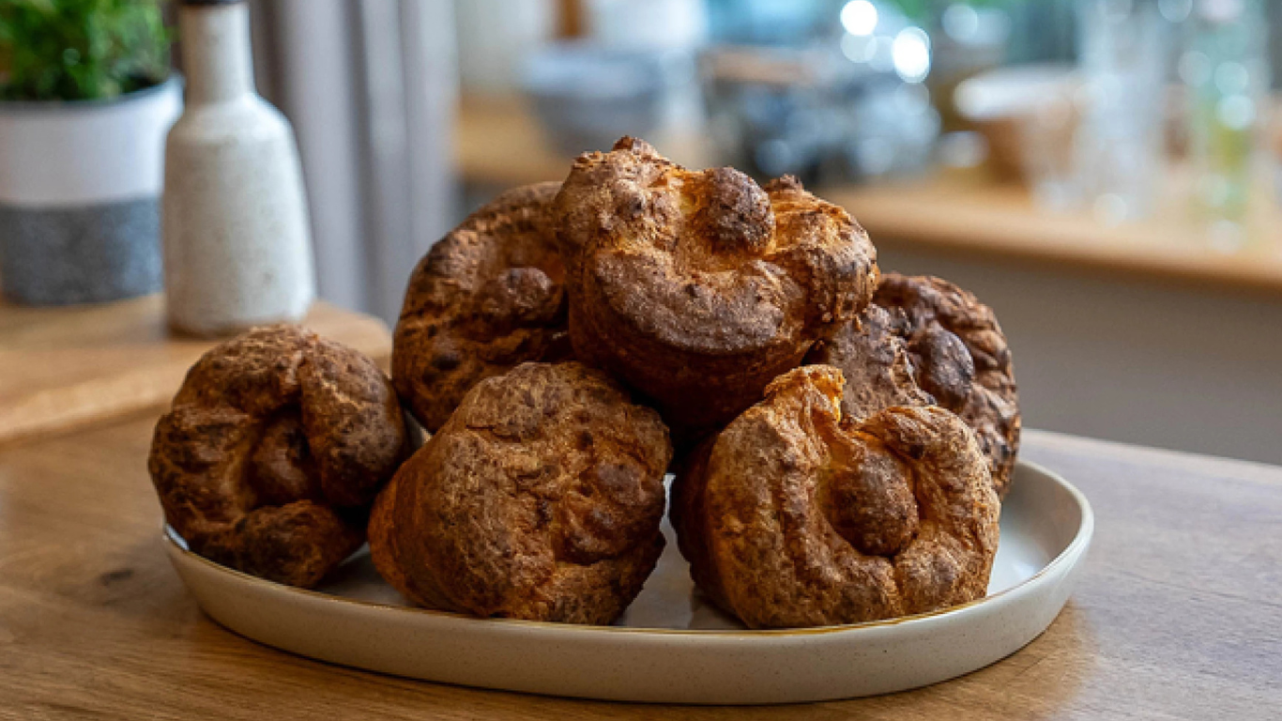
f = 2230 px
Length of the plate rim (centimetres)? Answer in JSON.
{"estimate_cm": 28.1}
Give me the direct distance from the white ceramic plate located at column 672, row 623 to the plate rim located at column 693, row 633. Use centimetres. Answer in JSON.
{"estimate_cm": 4.8}
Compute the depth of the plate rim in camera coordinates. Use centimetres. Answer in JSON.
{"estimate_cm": 63.3}
